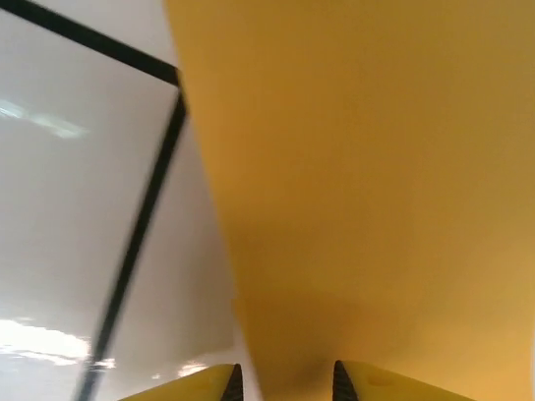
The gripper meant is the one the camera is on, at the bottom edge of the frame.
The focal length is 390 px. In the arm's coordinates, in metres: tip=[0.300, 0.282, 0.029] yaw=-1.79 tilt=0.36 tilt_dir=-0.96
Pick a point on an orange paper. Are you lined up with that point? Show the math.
Orange paper: pixel (388, 177)
Where the gripper would land: (271, 349)
Offset right in the image ≈ 0.034 m
Offset up in the image ≈ 0.048 m
Image right, in the arm's axes = (cos(yaw), sin(yaw)) = (cos(-1.79), sin(-1.79)) = (-0.217, -0.976)
Image up, in the arm's axes = (-sin(yaw), cos(yaw)) = (0.976, -0.217)
Move = offset right * image right + offset up * image up = 0.034 * (-0.217, -0.976) + 0.048 * (0.976, -0.217) = (0.039, -0.044) m
Target = tip + move = (0.300, 0.282) + (0.039, -0.044) = (0.339, 0.238) m
Distance to move = sqrt(0.039^2 + (-0.044)^2) = 0.059 m
Lined up (within 0.02 m)? 0.059 >= 0.02, so no
